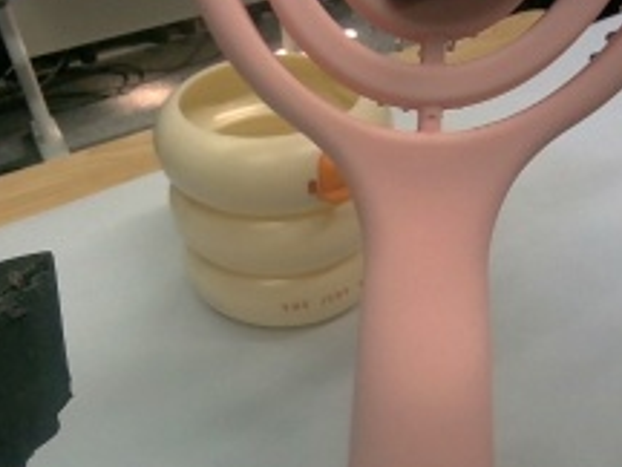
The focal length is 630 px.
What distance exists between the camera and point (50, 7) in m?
1.554

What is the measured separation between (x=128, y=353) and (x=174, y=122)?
109mm

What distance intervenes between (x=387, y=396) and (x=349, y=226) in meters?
0.162

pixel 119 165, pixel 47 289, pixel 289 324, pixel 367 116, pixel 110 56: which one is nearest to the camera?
pixel 47 289

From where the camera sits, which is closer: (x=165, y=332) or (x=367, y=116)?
(x=367, y=116)

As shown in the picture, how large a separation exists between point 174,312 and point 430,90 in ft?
0.759

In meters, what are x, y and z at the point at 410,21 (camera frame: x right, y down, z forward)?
(0.014, -0.031, 0.092)

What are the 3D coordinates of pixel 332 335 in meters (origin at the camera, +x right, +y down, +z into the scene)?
(0.010, 0.047, 0.287)

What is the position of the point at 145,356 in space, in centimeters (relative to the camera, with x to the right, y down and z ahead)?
(-7.6, 5.6, 28.4)

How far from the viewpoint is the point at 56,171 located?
0.454m

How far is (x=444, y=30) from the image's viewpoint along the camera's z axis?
94mm

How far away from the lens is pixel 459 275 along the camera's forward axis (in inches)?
3.99

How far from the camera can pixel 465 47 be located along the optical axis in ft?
1.817

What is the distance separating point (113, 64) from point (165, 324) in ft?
6.518

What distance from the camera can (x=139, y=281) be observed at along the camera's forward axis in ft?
1.069

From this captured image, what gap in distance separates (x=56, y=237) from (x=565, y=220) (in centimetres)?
28.6

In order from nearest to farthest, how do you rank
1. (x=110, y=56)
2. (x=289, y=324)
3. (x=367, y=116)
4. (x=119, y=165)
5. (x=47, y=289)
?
(x=47, y=289)
(x=367, y=116)
(x=289, y=324)
(x=119, y=165)
(x=110, y=56)

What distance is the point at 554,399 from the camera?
0.253 m

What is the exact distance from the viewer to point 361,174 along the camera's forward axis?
102 mm

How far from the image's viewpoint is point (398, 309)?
0.104 metres

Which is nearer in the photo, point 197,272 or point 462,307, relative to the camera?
point 462,307

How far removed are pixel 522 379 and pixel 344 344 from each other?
0.256ft

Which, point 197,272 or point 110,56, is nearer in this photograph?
point 197,272
